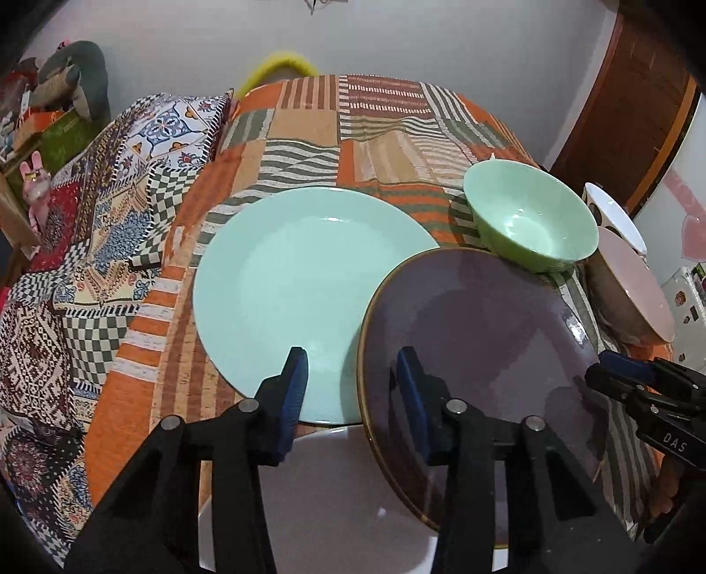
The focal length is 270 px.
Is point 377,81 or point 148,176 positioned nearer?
point 148,176

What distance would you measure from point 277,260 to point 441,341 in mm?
127

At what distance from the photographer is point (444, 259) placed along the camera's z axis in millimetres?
170

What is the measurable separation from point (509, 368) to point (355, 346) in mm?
97

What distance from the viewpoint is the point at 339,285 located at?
0.190 metres

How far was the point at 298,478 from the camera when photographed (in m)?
0.107

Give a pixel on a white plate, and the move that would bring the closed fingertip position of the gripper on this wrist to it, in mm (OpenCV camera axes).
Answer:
(318, 499), offset (-18, 73, -26)

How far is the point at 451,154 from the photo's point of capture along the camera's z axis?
0.345 m

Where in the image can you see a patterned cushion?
(88, 247)

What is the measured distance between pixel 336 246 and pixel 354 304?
5.2cm

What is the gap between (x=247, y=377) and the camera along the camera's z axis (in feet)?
0.439

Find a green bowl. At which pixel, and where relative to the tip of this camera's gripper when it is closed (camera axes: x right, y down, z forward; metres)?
[530,217], offset (0.191, -0.109, 0.112)

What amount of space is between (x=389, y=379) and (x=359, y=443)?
39mm

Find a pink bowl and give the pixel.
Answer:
(636, 287)

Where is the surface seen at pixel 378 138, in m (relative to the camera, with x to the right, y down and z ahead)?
(0.038, -0.228, 0.377)

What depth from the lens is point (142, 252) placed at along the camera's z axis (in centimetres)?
25.8

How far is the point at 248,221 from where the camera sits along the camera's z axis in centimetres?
19.7

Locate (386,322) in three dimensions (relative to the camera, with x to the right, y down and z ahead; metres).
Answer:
(0.016, 0.018, 0.133)

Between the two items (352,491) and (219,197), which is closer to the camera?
(352,491)

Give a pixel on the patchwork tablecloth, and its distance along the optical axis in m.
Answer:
(309,128), 0.402 m

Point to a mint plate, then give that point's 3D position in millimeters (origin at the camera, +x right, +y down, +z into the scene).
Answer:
[305,287], at (-34, 1, 186)

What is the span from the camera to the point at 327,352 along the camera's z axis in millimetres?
160

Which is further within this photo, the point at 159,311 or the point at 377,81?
the point at 377,81
